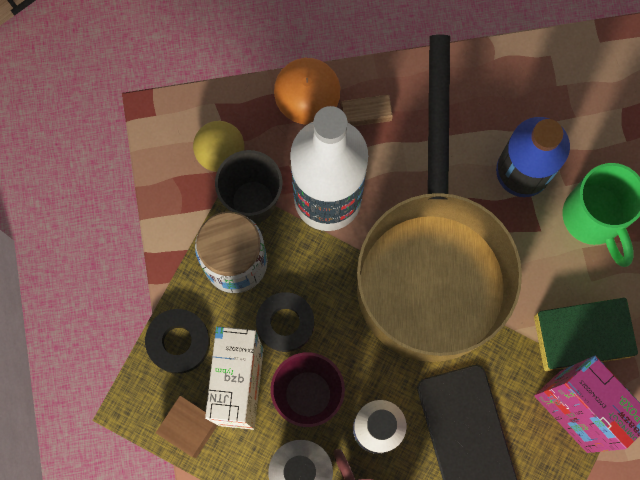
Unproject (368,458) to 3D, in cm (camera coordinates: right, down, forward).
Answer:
(5.2, 23.6, 134.7)

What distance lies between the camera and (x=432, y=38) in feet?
4.295

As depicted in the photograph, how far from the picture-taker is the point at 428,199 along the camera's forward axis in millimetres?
1315

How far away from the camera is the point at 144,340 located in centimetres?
137.0

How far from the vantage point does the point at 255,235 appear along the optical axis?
4.171 ft

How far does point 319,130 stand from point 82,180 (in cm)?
110.6

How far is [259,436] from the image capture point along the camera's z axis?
4.432 feet

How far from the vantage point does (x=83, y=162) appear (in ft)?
7.018

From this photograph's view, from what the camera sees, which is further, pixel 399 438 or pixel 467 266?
pixel 467 266

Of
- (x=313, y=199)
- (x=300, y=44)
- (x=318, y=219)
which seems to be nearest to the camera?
(x=313, y=199)

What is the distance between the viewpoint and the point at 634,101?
142.3 cm

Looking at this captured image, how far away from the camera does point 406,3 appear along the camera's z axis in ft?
7.198

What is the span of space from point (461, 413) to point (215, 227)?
0.336m

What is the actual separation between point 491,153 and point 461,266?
136 mm

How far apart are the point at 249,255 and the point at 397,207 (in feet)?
0.538

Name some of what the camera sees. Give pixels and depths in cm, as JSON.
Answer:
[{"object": "box", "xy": [592, 406], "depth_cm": 118.2}]

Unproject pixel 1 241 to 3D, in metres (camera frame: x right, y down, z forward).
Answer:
(-0.514, 0.002, 2.015)

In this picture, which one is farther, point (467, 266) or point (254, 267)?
point (467, 266)
